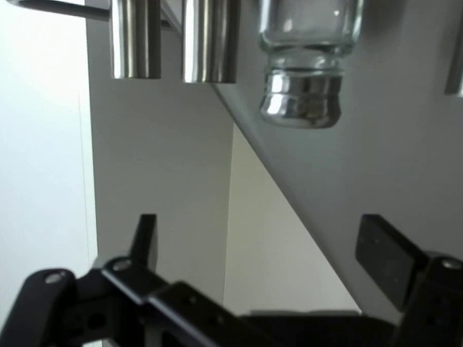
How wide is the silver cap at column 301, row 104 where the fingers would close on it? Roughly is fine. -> That'd be about 0.03 metres.
